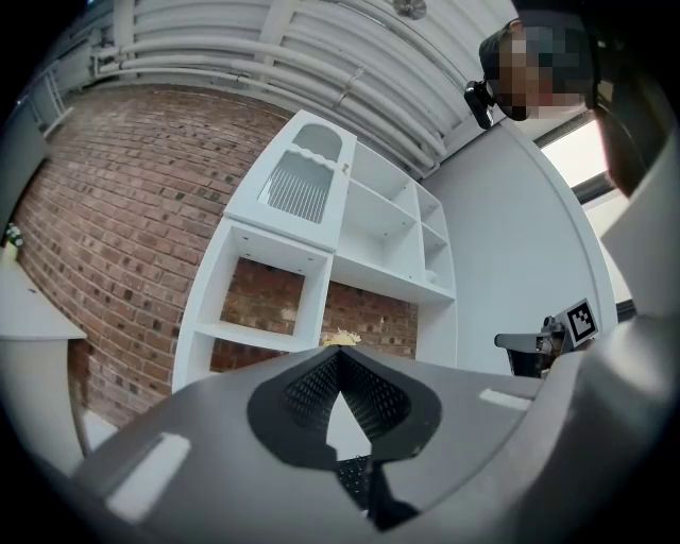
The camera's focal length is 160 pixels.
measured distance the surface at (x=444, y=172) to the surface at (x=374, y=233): 1.282 m
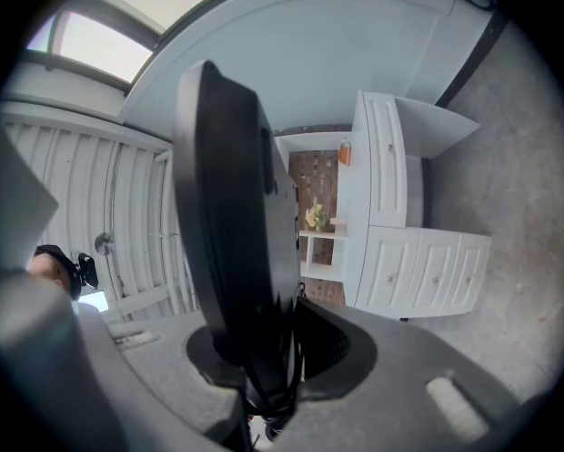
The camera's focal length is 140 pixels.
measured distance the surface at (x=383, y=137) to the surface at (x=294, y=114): 0.941 m
